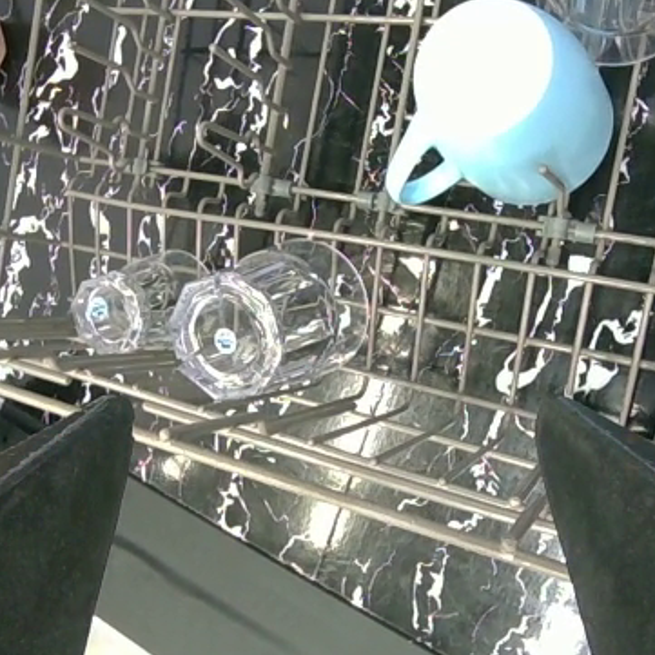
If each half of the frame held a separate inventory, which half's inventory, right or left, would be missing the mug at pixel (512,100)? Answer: left
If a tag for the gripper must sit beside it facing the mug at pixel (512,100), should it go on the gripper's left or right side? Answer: right
